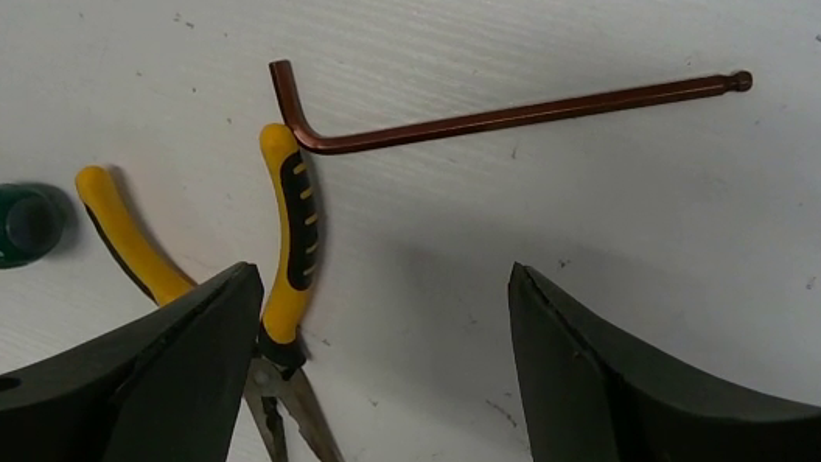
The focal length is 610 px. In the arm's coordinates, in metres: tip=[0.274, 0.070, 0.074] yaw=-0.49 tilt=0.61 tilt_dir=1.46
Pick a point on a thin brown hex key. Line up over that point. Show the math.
Thin brown hex key: pixel (711, 86)
Going straight down, the gripper lands at: (439, 201)
Gap right in the image ~ 0.079 m
Gap up in the image ~ 0.042 m
Image right, in the arm's axes = (cos(yaw), sin(yaw)) = (cos(-0.49), sin(-0.49)) = (0.882, -0.471)
Image up, in the arm's axes = (-sin(yaw), cos(yaw)) = (0.471, 0.882)
Move = gap right * image right + gap up * image up = 0.079 * (0.882, -0.471) + 0.042 * (0.471, 0.882) = (0.089, 0.000) m
New position = tip + move = (0.274, 0.070) + (0.089, 0.000) = (0.363, 0.070) m
Distance to move = sqrt(0.089**2 + 0.000**2) = 0.089 m
Lined up to begin with (within 0.02 m)? 0.089 >= 0.02, so no
